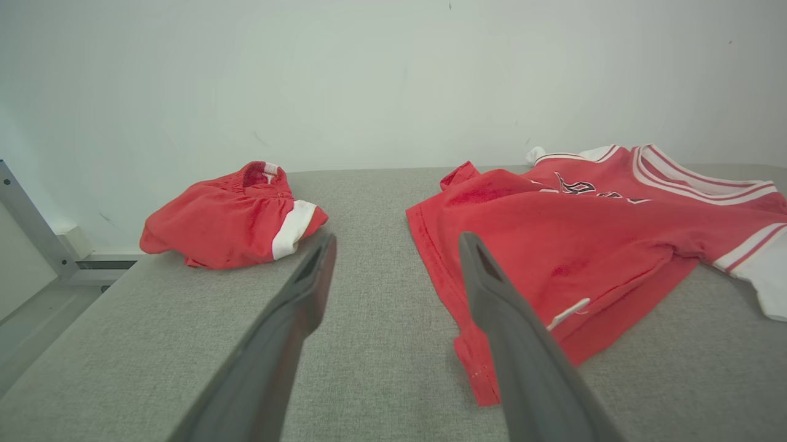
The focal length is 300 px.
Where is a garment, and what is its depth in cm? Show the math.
Location: (236, 223)
Endpoints: (152, 253), (294, 199)
Size in pixels = sqrt((294 - 152)^2 + (253 - 199)^2) = 152 px
Actual size ≈ 15.1 cm
Depth = focal length * actual size / size in pixels = 300 * 15.1 / 152 = 29.8 cm
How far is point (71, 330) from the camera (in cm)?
24.9
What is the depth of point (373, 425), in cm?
17.6
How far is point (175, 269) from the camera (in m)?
0.30
